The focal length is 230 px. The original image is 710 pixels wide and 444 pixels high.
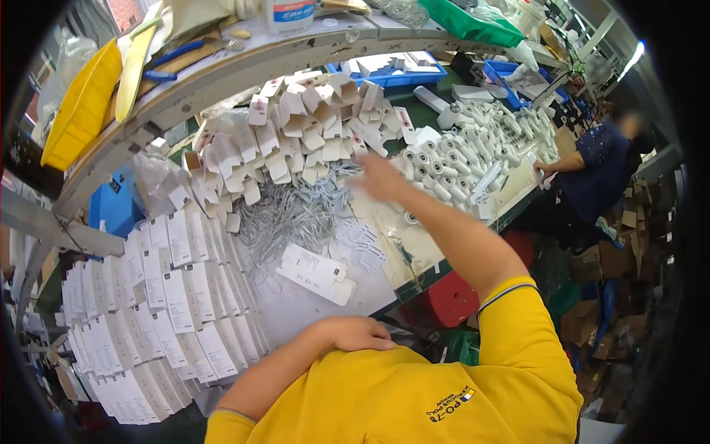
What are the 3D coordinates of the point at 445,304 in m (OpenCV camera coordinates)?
(0.475, 0.373, 0.933)

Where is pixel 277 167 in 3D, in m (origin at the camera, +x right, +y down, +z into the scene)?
(-0.171, -0.148, 0.564)

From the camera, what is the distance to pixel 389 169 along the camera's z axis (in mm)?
421

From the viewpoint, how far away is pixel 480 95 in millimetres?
881

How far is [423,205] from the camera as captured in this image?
0.372 metres

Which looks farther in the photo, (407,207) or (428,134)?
(428,134)

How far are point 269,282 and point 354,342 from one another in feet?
1.173

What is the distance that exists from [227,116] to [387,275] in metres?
0.731

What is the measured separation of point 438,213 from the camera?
1.156 feet

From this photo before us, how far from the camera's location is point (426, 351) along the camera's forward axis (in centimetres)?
42.0

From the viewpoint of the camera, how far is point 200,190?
49.5cm

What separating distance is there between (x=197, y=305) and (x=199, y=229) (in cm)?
17.5

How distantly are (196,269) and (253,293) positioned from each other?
0.254 meters

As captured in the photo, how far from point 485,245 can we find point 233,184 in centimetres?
55.8

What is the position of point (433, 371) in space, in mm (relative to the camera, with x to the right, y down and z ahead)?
(120, 196, 238)

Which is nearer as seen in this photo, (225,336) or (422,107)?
(225,336)

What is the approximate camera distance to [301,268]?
0.581 meters

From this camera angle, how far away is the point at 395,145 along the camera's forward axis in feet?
2.540

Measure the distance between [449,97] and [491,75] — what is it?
0.536 m

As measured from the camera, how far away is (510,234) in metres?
1.007

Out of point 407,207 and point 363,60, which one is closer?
point 407,207
